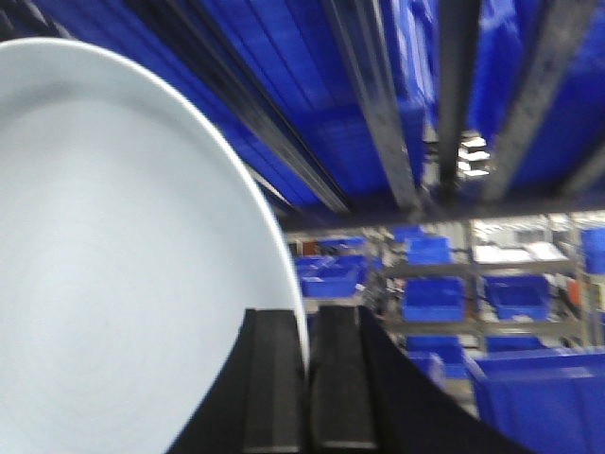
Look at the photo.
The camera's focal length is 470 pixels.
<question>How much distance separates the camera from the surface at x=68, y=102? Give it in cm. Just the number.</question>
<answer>16.2</answer>
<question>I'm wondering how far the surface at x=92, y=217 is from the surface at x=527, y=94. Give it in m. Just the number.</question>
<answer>0.586</answer>
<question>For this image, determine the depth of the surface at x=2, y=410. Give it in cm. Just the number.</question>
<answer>17.4</answer>
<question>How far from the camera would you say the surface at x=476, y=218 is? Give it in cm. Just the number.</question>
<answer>104.9</answer>
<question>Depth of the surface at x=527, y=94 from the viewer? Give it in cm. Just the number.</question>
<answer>60.1</answer>
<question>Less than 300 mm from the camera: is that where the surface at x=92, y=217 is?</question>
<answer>yes</answer>
